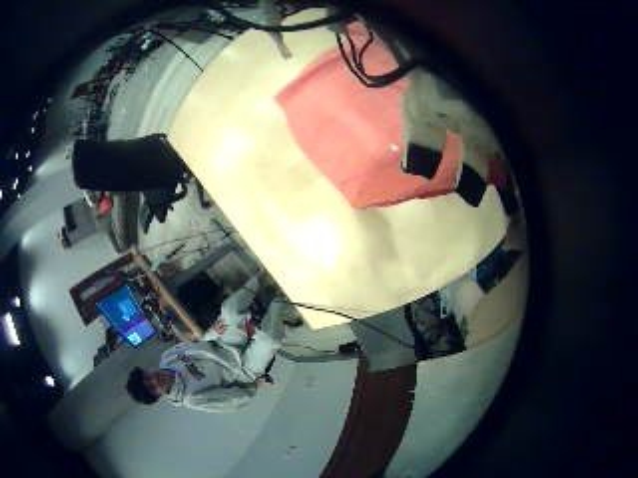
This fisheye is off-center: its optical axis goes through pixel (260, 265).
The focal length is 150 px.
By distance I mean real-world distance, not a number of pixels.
Going straight from the point at [327, 357] to the point at [319, 297] covers 1.68 metres.
The point at [327, 357] appears at a camera distance of 1.52 metres.
Between the point at [200, 285] and the point at [152, 253], the one that comes first in depth is the point at [200, 285].
The distance from the camera to the point at [250, 359] comes out to 0.83 metres.
The z-distance from the camera to the point at [339, 337] is 1.36 metres.
